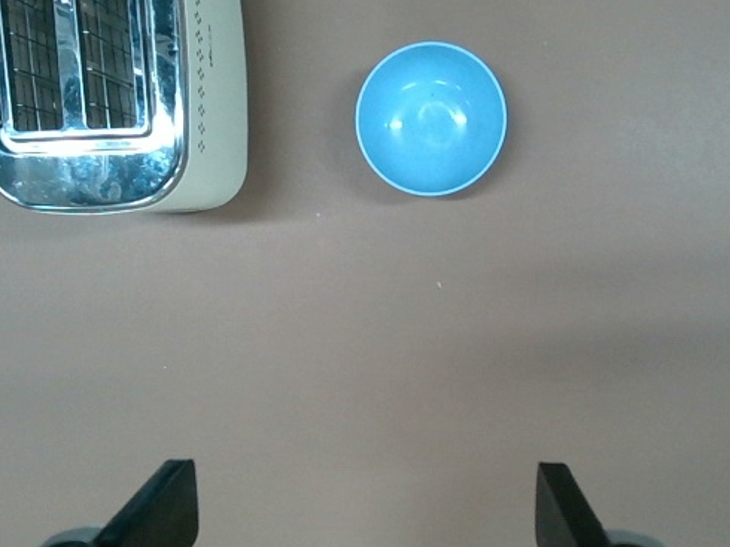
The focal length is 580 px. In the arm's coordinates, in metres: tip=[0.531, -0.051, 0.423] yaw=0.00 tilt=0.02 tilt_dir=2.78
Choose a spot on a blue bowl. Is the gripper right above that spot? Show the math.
Blue bowl: pixel (432, 109)
Where the gripper would land: (401, 306)
Error right in the image: about 0.034 m
Error up in the image: about 0.191 m
Image right, in the arm's axes = (cos(yaw), sin(yaw)) = (cos(0.00), sin(0.00)) = (1.000, 0.000)
Image up, in the arm's axes = (-sin(yaw), cos(yaw)) = (0.000, 1.000)
Move = error right * image right + error up * image up = 0.034 * (1.000, 0.000) + 0.191 * (0.000, 1.000) = (0.034, 0.191) m
Target = tip + move = (0.531, -0.051) + (0.034, 0.191) = (0.565, 0.140) m
Distance to move = sqrt(0.034^2 + 0.191^2) = 0.194 m
Lined up (within 0.02 m)? 0.194 >= 0.02, so no
